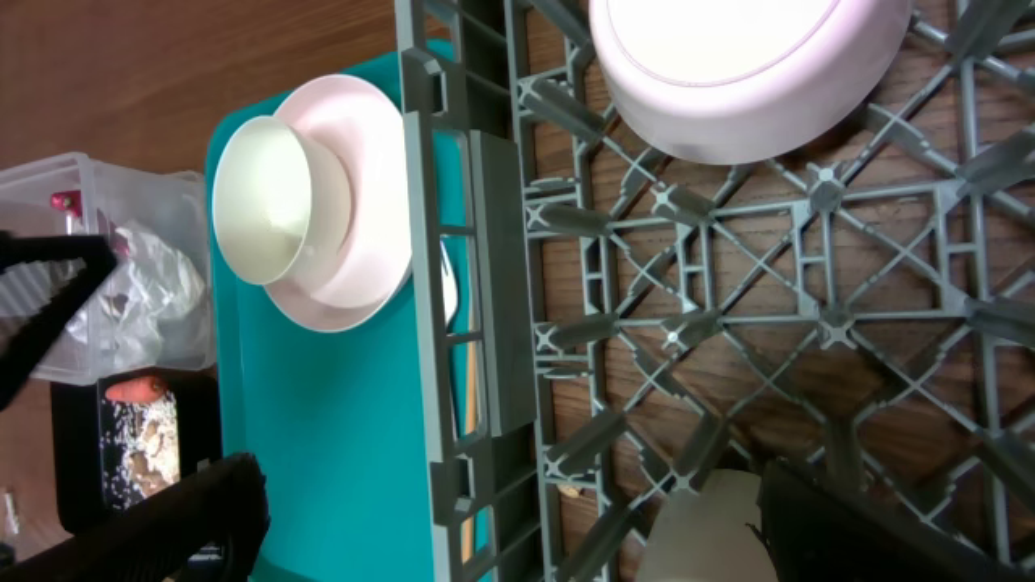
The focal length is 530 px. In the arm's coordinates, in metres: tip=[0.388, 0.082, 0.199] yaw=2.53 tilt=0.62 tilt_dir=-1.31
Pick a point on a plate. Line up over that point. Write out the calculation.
Plate: at (335, 110)
Going straight down, the gripper lands at: (702, 343)
Offset right in the picture: about -0.262 m
Offset up in the picture: about 0.154 m
Picture right, in the arm's axes = (cos(yaw), sin(yaw)) = (cos(2.53), sin(2.53)) = (-0.819, 0.574)
Picture up, in the arm's axes = (-sin(yaw), cos(yaw)) = (-0.574, -0.819)
Move = offset right * picture right + offset up * picture up = -0.262 * (-0.819, 0.574) + 0.154 * (-0.574, -0.819) = (0.126, -0.277) m
New position = tip + move = (0.388, 0.082) + (0.126, -0.277) = (0.514, -0.195) m
Length of the move = sqrt(0.126^2 + (-0.277)^2) = 0.304 m
Lined up before moving (within 0.02 m)? 0.304 >= 0.02, so no
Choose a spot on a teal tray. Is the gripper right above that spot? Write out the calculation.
Teal tray: at (317, 388)
Going straight down, the gripper lands at: (702, 343)
Offset right in the picture: about -0.296 m
Offset up in the picture: about -0.060 m
Picture right, in the arm's axes = (cos(yaw), sin(yaw)) = (cos(2.53), sin(2.53)) = (-0.819, 0.574)
Picture up, in the arm's axes = (-sin(yaw), cos(yaw)) = (-0.574, -0.819)
Move = offset right * picture right + offset up * picture up = -0.296 * (-0.819, 0.574) + (-0.060) * (-0.574, -0.819) = (0.277, -0.121) m
New position = tip + move = (0.388, 0.082) + (0.277, -0.121) = (0.665, -0.039) m
Length of the move = sqrt(0.277^2 + (-0.121)^2) = 0.302 m
Lined up (within 0.02 m)? 0.302 >= 0.02, so no
